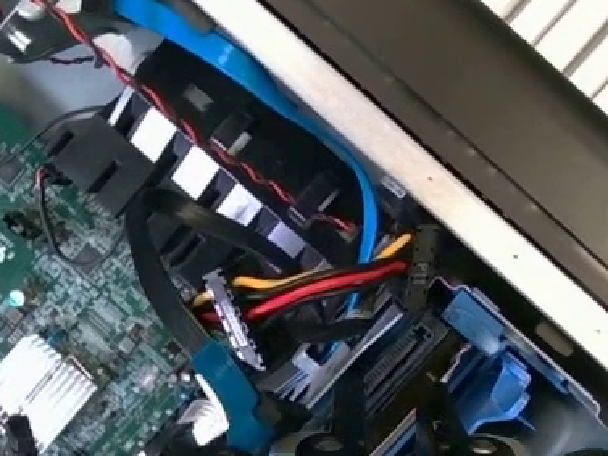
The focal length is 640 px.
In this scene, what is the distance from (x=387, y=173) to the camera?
0.155 m

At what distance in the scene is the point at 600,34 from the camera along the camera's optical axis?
1.023 ft

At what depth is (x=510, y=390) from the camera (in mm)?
184

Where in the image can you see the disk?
[483, 355]

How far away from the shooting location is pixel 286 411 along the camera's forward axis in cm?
13.1

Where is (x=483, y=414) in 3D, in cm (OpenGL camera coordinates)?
(5.5, -5.8, -19.2)

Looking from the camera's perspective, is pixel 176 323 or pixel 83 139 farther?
pixel 83 139

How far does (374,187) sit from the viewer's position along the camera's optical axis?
0.199 m

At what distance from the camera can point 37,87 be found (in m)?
0.330

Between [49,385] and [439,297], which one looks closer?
[439,297]

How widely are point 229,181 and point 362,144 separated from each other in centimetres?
8.5

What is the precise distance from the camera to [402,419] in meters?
0.177

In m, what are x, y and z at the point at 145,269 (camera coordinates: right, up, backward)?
(-0.037, -0.010, -0.153)

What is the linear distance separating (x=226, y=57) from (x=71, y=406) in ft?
0.739

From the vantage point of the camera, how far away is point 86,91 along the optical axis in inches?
12.84

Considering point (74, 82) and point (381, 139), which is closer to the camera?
point (381, 139)

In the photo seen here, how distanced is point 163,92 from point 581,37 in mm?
214

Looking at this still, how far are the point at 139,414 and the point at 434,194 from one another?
0.762 feet
